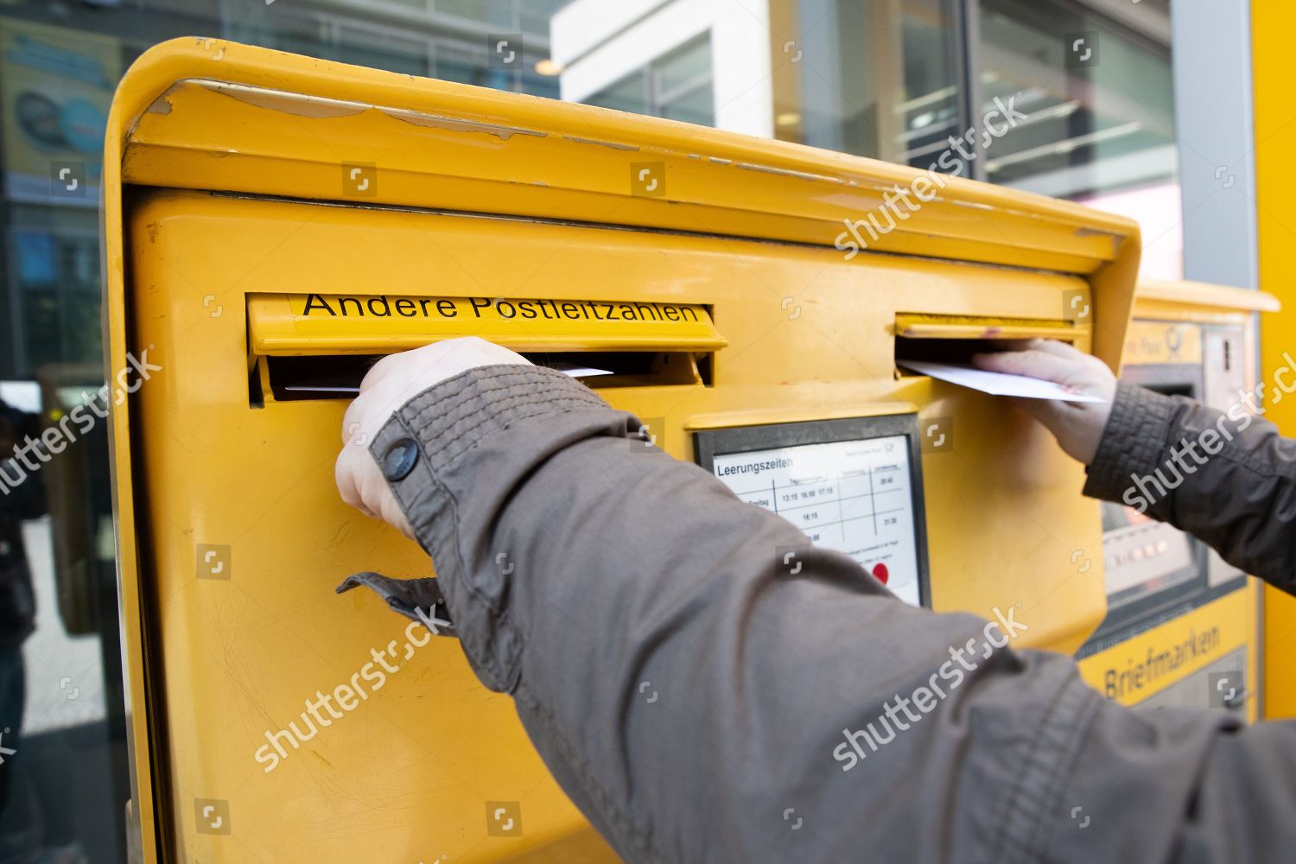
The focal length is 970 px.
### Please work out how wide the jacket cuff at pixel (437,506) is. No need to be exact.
12 cm

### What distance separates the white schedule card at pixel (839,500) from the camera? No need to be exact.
79 cm

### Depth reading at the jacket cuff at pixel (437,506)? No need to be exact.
50 cm

